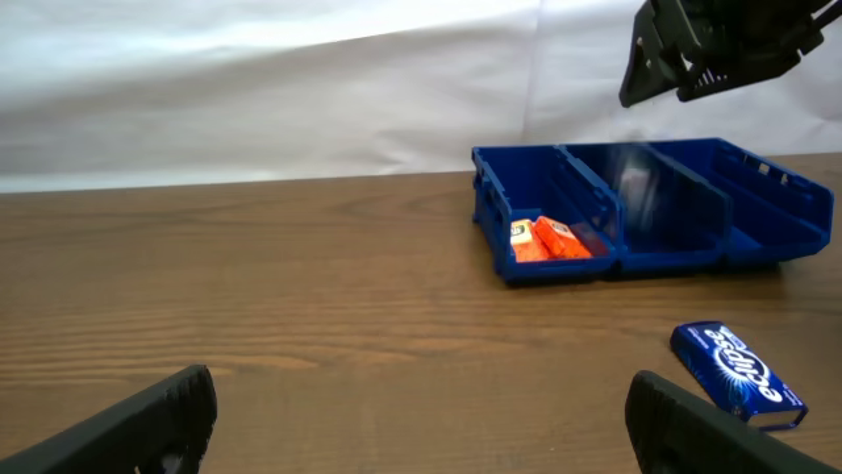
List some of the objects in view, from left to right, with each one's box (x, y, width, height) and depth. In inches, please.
1. blue plastic bin: [472, 140, 361, 143], 14.5 in
2. orange snack packet: [510, 220, 40, 42], 15.4 in
3. orange snack packet: [534, 216, 58, 42], 15.3 in

